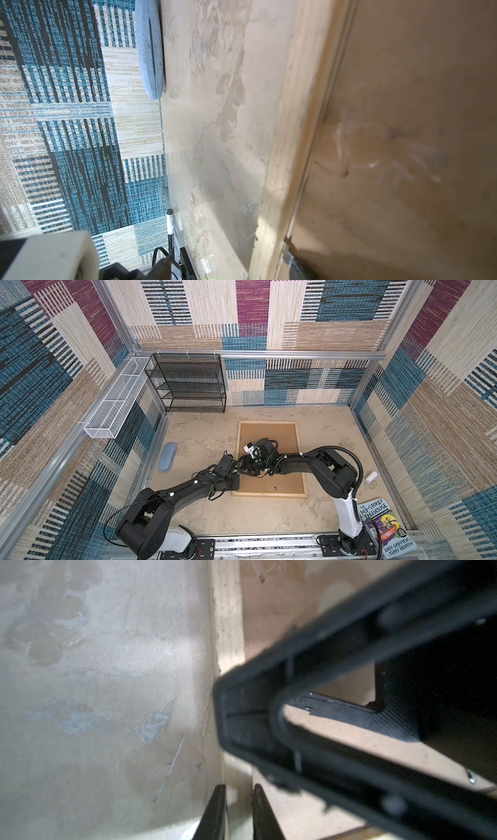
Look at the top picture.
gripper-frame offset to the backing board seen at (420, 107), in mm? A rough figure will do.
right: 50, up: 76 and back: 12
